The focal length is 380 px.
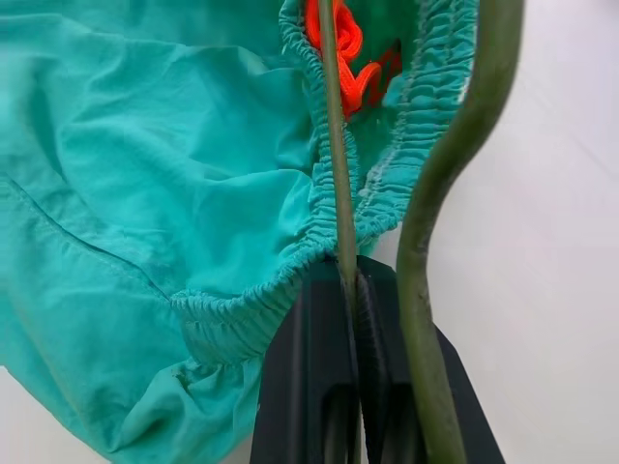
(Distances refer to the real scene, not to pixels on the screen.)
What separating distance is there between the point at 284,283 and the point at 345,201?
0.026 meters

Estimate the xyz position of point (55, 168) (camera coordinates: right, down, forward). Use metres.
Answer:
(-0.106, -0.027, 0.159)

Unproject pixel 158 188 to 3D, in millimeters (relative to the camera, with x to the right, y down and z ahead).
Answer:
(-62, -18, 157)

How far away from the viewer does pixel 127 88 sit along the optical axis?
0.181m

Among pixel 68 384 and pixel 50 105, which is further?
pixel 50 105

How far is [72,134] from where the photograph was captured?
16.6 centimetres

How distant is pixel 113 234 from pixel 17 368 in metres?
0.055

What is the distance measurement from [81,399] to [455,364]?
0.107 m

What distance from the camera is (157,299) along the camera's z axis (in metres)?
0.126

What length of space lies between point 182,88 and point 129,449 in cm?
15.4

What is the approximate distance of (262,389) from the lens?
2.41 inches

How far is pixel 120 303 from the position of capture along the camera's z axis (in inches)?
4.85

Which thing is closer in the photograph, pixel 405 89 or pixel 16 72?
pixel 405 89

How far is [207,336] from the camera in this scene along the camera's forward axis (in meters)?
0.116

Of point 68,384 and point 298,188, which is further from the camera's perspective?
point 298,188

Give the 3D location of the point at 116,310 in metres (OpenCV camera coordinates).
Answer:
(-0.062, 0.025, 0.122)

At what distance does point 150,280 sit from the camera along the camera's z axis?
0.443 ft

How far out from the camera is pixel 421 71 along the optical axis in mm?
116

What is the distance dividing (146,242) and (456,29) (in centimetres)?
13.1

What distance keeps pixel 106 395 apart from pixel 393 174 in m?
0.108

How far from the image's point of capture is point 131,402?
11.8 cm
